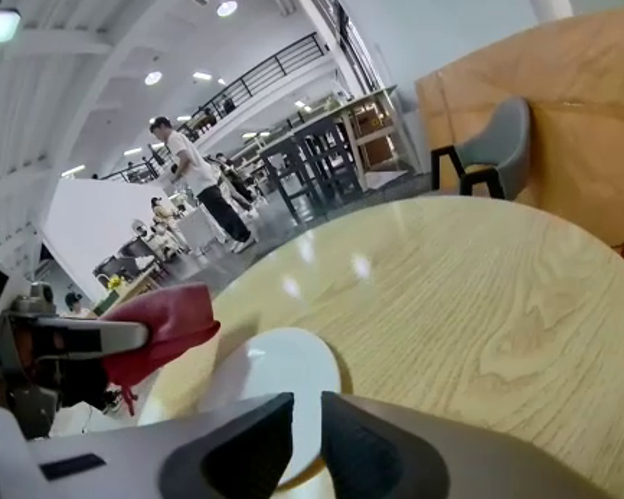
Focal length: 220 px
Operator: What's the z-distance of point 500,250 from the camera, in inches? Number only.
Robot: 7.3
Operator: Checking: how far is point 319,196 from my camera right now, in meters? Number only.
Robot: 2.443
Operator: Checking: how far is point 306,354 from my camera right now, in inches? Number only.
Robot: 7.4
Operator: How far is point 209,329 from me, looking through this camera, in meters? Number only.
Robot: 0.218
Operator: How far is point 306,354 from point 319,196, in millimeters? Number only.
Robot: 2361
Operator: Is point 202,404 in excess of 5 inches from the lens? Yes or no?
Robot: yes
